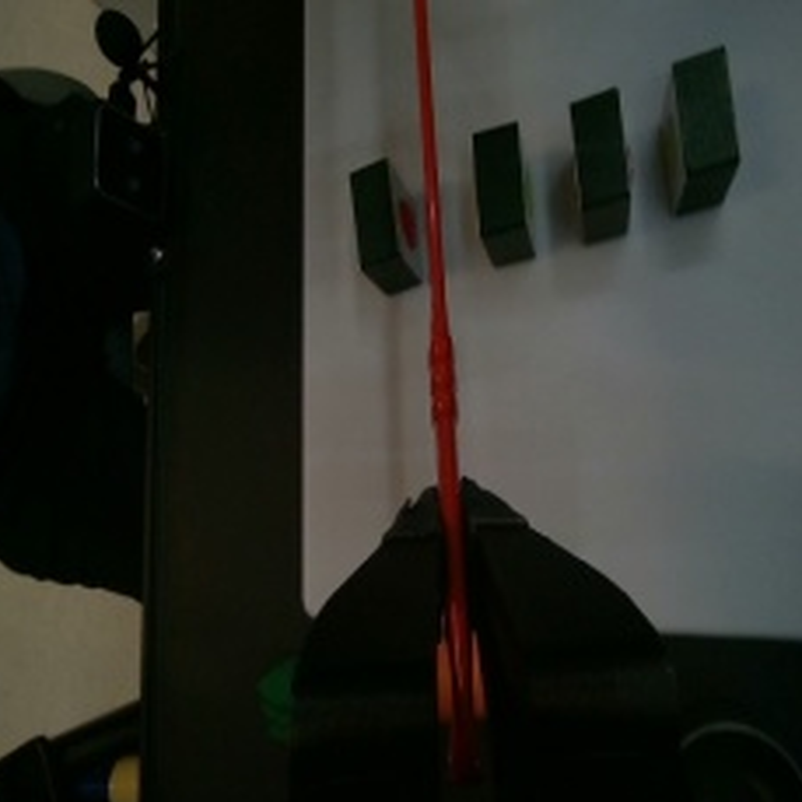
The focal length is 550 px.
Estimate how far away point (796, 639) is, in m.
0.231
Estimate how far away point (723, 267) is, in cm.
24.9
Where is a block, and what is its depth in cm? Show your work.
Location: (502, 190)
Edges: (476, 197), (525, 192)
Size in pixels = sqrt((525 - 476)**2 + (197 - 192)**2) = 49 px
Physical size ~ 2.2 cm
Distance = focal length * physical size / size in pixels = 550 * 2.2 / 49 = 24.7 cm
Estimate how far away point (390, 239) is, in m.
0.259
